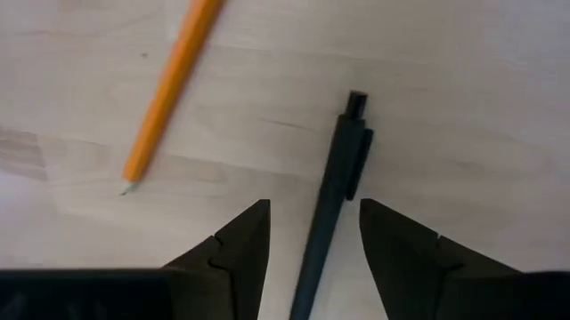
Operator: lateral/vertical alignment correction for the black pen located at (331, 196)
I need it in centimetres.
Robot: right 0.8 centimetres; up 0.1 centimetres
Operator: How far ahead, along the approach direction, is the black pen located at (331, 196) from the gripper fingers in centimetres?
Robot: 0.9 centimetres
